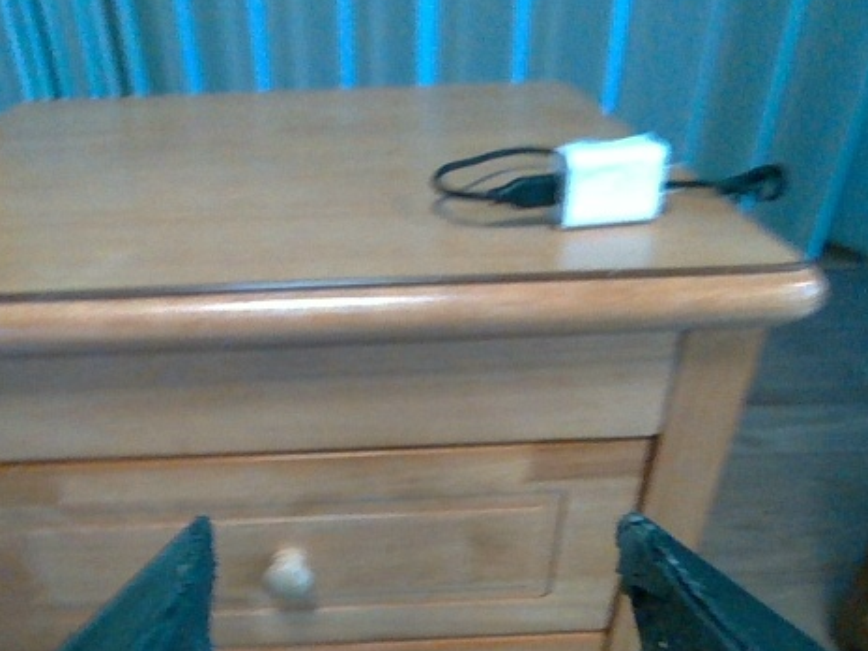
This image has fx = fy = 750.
Quick one: is the knob seen at column 289, row 575 under 10mm wide? Return JSON.
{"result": false}
Which is closer to where the photo was taken from, the white charger block seen at column 612, row 176 or the knob seen at column 289, row 575? Return JSON.
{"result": "white charger block"}
